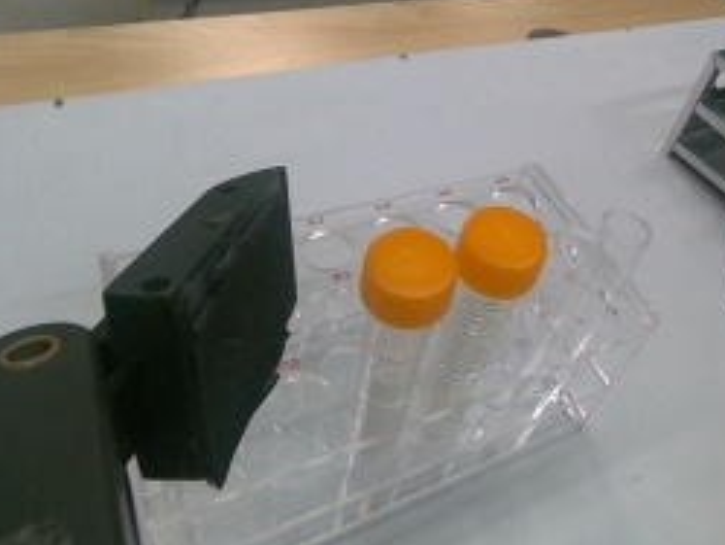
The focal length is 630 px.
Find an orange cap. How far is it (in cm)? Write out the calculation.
Location: (411, 260)
Opposite edges: (409, 228), (409, 327)
Span in pixels = 327 - 228 = 99 px
Real span ~ 2.2 cm
Distance = focal length * real span / span in pixels = 630 * 2.2 / 99 = 14.0 cm
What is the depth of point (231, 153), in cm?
32.4
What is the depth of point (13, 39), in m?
0.386
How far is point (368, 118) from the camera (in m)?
0.365
